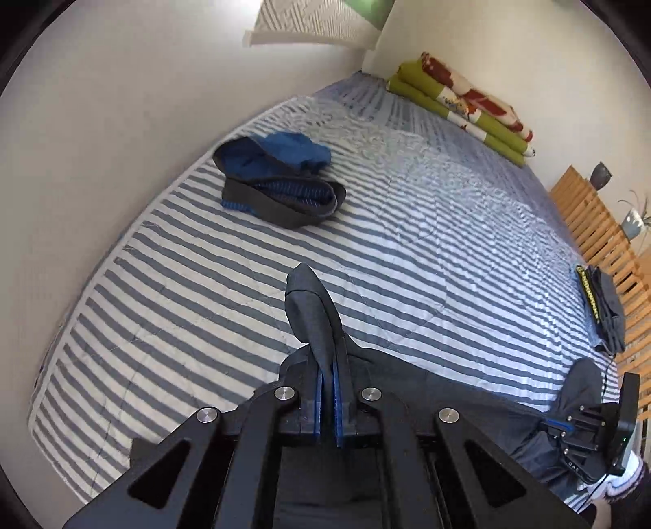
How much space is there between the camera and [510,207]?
55.1 cm

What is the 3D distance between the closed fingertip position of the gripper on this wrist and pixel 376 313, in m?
0.145

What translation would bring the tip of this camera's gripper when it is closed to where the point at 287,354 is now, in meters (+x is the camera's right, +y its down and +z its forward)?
(-0.037, 0.038, 0.098)

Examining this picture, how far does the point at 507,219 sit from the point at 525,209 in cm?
22.7

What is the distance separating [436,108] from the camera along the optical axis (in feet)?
3.071

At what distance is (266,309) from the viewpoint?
250 millimetres

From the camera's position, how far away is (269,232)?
1.009ft

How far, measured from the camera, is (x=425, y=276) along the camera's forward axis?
1.025ft

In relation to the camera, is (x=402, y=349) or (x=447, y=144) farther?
(x=447, y=144)

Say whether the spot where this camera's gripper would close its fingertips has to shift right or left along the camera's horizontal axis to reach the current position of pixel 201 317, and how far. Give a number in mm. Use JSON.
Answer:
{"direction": "left", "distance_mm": 127}

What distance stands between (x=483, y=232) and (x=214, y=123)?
54.9 cm

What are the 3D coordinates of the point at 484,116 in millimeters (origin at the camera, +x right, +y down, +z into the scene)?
(805, -823, 896)

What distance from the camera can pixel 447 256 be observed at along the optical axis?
347 mm

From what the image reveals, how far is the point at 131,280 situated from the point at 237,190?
17.9 centimetres

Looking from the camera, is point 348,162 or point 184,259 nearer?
point 184,259

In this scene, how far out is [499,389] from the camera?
9.71 inches

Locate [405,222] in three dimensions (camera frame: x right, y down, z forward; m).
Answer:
(0.118, -0.082, 0.360)

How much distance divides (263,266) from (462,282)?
0.899 ft

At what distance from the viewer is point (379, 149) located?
0.489 meters

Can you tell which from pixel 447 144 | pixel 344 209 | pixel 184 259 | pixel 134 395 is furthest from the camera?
pixel 447 144

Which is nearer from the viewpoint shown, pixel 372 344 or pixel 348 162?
pixel 372 344

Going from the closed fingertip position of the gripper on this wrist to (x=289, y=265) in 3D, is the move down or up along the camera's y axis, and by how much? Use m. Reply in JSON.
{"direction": "up", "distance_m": 0.048}

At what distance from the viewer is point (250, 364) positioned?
0.715ft

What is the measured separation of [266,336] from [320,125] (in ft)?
1.577

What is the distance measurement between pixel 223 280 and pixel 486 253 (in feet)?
1.380

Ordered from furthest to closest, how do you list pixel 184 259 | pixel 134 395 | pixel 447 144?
pixel 447 144
pixel 184 259
pixel 134 395

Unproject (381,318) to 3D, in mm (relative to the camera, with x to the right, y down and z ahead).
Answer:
(58, 44, 264)
